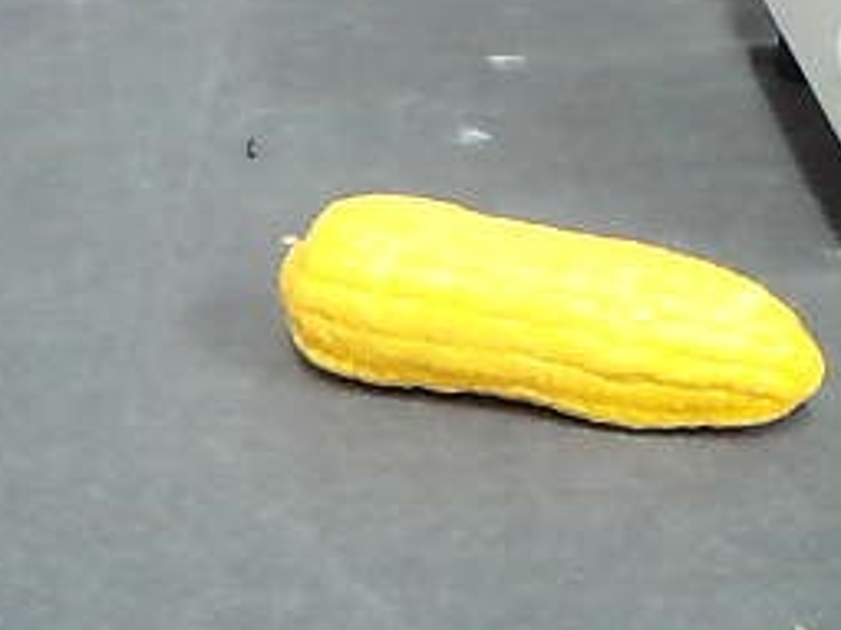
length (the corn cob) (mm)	137
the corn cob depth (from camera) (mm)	354
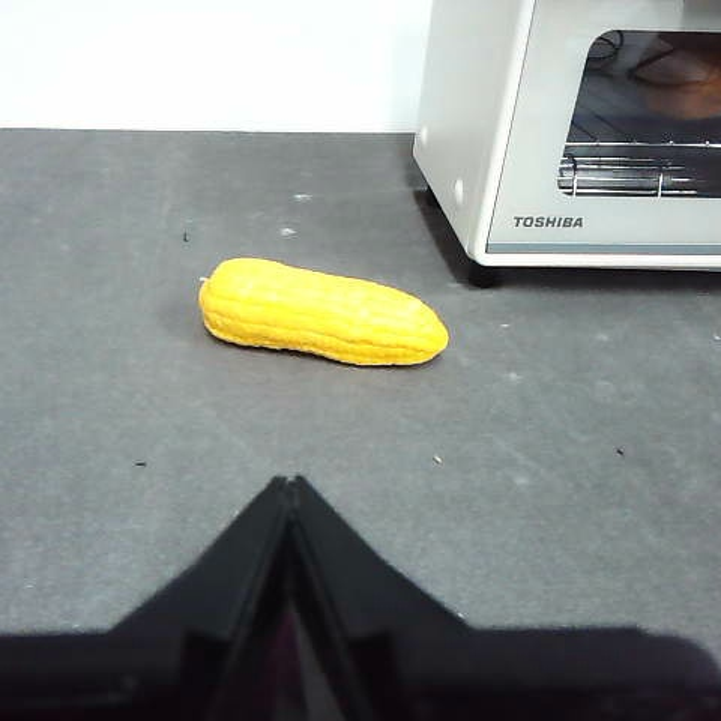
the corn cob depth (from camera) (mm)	352
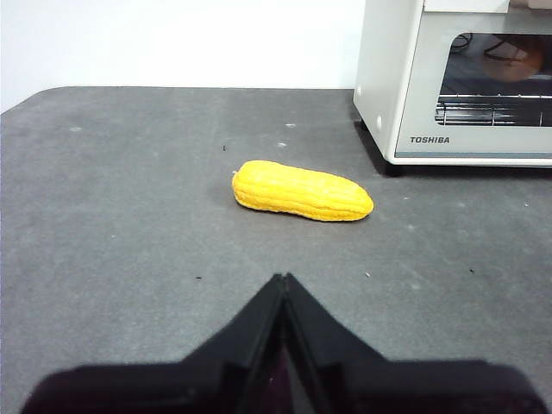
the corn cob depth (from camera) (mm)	356
